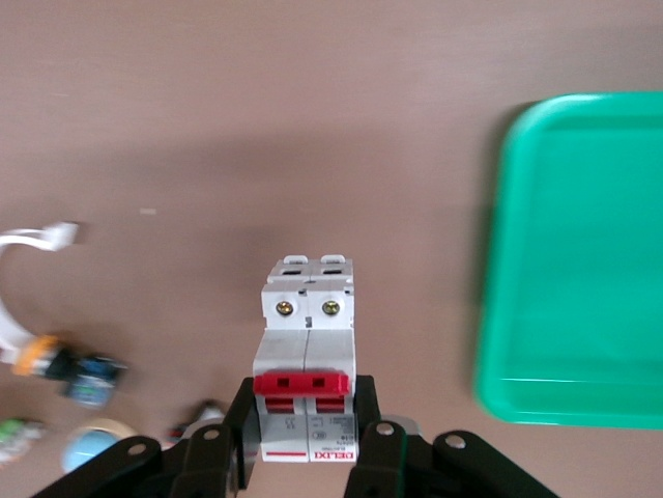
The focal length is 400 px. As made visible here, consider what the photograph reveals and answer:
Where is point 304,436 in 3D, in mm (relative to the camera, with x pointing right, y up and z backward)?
(-11, -67, -144)

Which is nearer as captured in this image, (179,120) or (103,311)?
(179,120)

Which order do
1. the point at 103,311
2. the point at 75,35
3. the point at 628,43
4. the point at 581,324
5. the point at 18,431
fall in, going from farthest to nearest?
the point at 18,431, the point at 103,311, the point at 581,324, the point at 75,35, the point at 628,43

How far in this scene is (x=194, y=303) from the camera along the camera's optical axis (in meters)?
0.355

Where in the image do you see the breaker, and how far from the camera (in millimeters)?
[308, 359], 140 millimeters

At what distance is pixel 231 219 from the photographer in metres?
0.327

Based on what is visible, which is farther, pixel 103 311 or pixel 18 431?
pixel 18 431

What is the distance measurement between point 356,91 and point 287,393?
226 millimetres

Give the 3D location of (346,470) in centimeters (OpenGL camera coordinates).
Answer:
(1.3, -22.5, -40.8)

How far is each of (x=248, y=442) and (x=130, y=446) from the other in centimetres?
3.7

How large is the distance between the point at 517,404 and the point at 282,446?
0.268 m

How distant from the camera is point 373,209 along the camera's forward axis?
31.6 cm

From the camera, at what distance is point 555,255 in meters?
0.318

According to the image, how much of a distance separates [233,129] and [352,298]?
0.661ft

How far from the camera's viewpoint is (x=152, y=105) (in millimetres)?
301

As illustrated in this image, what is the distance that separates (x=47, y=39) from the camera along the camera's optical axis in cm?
29.0

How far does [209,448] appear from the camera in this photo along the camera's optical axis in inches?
4.27

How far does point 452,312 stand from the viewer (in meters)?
0.341
